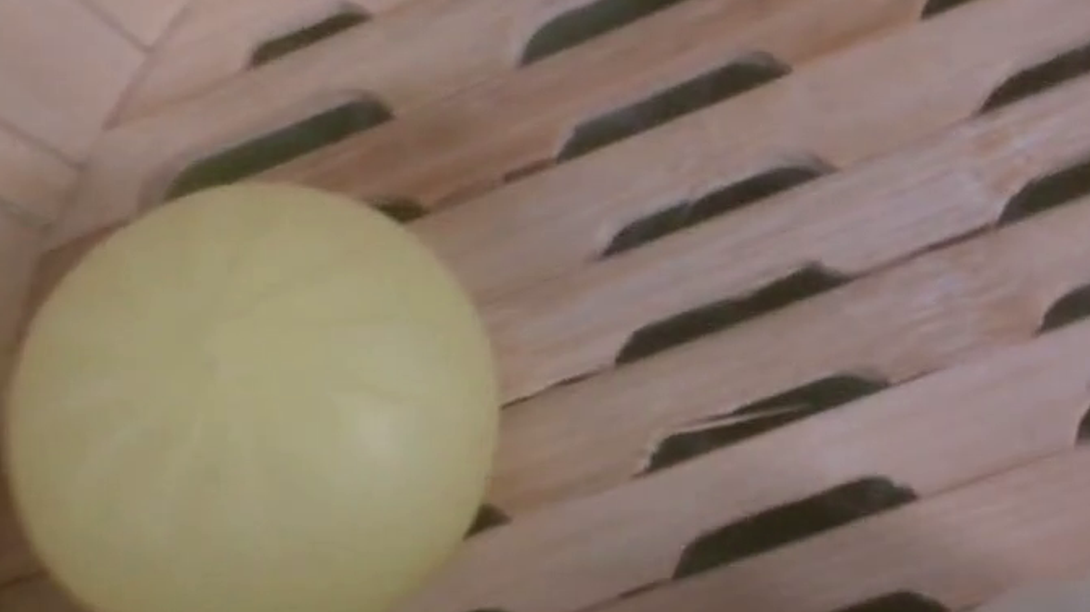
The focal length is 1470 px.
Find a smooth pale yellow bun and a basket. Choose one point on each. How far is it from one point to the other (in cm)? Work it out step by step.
Smooth pale yellow bun: at (255, 375), depth: about 17.0 cm
Basket: at (1035, 237), depth: about 18.9 cm
Gap in the image plane: about 9.7 cm
Depth gap = 18.9 - 17.0 = 1.9 cm
Total distance = sqrt(gap in the image plane^2 + depth gap^2) = sqrt(9.7^2 + 1.9^2) = 9.9 cm
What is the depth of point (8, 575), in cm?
20.3
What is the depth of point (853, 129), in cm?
19.5
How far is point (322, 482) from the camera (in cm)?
17.0
